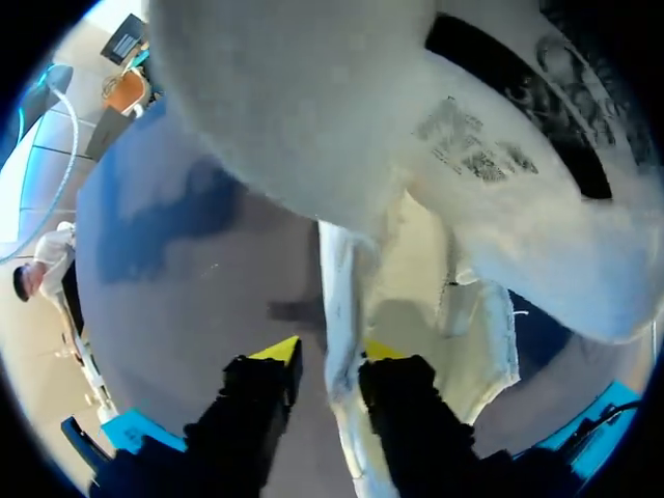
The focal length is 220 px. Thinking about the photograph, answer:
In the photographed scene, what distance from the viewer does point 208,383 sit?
0.657 feet

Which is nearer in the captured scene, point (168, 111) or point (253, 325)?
point (253, 325)

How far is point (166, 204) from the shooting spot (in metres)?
0.206

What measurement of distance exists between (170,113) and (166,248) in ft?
0.683

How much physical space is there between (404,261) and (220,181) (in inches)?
7.22

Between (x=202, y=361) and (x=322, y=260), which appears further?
(x=202, y=361)

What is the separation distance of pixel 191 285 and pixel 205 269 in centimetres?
3.1

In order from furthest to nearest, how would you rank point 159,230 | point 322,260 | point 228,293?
1. point 159,230
2. point 228,293
3. point 322,260

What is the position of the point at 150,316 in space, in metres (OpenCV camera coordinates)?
(-0.248, 0.087, 0.219)

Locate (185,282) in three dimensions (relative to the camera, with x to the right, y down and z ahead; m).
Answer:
(-0.158, 0.031, 0.200)

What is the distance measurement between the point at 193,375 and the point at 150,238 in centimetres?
18.3

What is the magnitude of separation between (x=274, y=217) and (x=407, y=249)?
109 millimetres

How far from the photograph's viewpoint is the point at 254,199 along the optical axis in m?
0.181

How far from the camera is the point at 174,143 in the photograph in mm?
205

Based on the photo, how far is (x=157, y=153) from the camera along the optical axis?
0.699 ft

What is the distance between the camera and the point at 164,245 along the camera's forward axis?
207 millimetres

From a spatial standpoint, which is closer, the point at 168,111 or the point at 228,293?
the point at 228,293

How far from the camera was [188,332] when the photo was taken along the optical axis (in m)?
0.203

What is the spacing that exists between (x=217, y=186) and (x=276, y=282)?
11.3cm

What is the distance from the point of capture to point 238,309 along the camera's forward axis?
18.6cm

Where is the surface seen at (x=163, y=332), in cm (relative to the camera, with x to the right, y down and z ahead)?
(-22.0, 10.3, 21.4)

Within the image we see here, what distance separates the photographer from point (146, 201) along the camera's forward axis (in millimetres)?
216

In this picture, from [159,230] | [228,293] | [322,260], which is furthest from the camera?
[159,230]
